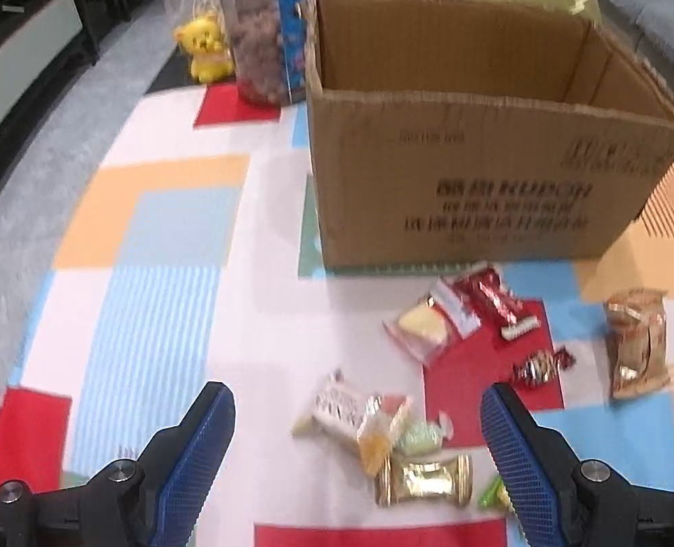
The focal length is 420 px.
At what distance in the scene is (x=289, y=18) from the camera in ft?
1.096

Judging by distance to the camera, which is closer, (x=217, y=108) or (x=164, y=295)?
(x=164, y=295)

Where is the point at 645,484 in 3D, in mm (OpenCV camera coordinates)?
(213, 147, 204)

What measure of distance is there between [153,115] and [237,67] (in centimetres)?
12.2

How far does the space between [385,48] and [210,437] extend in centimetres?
30.1

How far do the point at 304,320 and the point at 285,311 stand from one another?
16mm

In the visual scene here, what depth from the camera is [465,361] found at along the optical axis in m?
0.266

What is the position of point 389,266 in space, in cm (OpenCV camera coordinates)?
(3.9, -0.5, 30.7)

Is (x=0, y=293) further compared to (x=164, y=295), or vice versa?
(x=0, y=293)

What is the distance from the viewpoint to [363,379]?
10.33 inches

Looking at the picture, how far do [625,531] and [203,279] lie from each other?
0.992 feet

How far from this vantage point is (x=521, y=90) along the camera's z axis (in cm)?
32.2

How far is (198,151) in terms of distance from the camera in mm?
390

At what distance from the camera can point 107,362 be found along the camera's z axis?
0.896 feet

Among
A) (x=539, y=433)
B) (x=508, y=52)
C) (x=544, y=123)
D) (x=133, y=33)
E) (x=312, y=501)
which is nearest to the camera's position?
(x=539, y=433)

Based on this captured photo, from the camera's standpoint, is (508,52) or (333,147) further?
(508,52)

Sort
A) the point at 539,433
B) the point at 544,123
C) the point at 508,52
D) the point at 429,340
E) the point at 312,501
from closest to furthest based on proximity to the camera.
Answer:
the point at 539,433
the point at 544,123
the point at 312,501
the point at 429,340
the point at 508,52

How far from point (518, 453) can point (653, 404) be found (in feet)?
0.820

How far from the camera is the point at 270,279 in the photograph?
30.7cm

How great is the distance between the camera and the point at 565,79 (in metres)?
0.304

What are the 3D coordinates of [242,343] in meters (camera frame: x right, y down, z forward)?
(-0.065, 0.048, 0.279)

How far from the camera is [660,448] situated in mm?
215

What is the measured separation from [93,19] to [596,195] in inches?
81.88
